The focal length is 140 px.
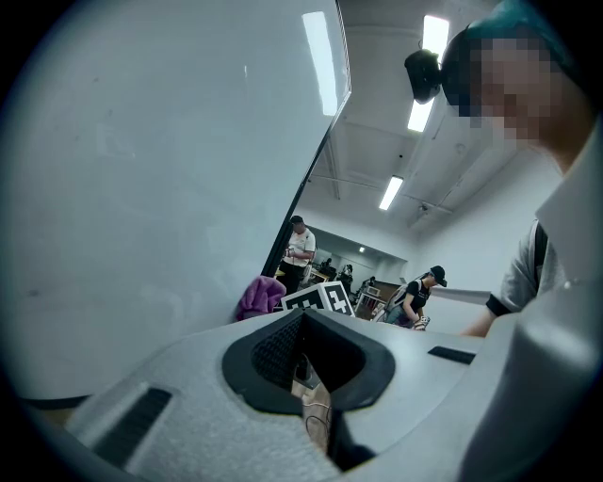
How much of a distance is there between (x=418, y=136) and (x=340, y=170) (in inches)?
75.54

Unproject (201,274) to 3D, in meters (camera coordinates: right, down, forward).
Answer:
(-0.133, 0.048, 0.165)

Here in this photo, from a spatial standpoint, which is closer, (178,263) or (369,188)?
(178,263)

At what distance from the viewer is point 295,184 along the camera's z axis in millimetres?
301

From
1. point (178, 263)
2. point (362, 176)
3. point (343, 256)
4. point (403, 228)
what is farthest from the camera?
point (343, 256)

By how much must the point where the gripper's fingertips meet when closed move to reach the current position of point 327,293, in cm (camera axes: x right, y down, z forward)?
(2.9, 2.4, 8.1)

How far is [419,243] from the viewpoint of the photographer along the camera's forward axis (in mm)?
3307

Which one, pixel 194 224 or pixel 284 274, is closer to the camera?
pixel 194 224

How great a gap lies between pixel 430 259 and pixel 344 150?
308.5 cm

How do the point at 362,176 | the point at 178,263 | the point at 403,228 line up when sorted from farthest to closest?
the point at 403,228 → the point at 362,176 → the point at 178,263

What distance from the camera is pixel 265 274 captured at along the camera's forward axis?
0.310 m

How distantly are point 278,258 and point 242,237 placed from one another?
0.124 metres

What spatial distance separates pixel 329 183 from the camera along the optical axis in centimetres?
405.1

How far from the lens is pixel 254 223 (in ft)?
0.756

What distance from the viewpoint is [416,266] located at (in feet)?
10.138

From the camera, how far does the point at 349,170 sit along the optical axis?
3180 mm

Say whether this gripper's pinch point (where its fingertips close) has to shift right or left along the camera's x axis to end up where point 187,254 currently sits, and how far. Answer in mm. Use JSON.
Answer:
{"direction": "left", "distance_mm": 140}

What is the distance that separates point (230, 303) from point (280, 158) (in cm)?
27.7

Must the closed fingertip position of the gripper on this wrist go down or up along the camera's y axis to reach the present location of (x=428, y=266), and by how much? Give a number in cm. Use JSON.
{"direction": "down", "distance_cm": 59.6}

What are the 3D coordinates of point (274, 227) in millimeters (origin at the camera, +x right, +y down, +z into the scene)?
(-53, -22, 287)

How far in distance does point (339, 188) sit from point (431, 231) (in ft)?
9.073

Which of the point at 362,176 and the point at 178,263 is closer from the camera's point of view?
the point at 178,263

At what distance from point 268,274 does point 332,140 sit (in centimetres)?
299.8

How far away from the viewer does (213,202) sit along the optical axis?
15.2 cm

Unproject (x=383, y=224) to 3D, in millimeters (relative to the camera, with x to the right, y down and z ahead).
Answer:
(2509, -416, 3941)

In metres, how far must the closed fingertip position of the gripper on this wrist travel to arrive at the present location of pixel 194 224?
0.148

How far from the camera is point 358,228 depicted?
418.5 cm
